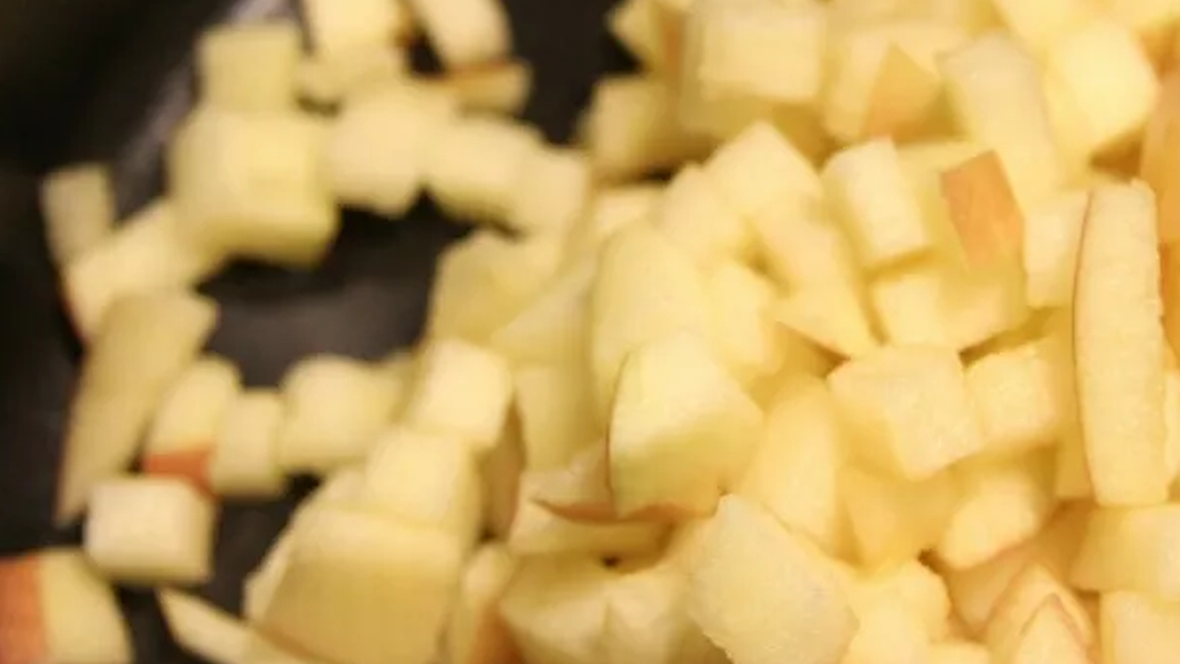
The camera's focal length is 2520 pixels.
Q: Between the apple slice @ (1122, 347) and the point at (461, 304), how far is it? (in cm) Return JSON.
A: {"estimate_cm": 10.5}
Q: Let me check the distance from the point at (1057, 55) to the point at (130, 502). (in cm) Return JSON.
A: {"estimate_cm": 14.2}
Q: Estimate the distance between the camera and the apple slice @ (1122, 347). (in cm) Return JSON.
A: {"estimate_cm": 30.6}
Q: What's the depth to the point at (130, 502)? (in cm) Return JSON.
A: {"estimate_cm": 35.0}
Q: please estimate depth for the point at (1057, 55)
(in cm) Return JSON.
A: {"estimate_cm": 34.2}
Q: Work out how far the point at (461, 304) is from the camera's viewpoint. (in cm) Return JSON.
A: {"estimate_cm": 35.9}
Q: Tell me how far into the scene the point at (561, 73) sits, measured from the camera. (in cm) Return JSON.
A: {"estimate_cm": 40.4}
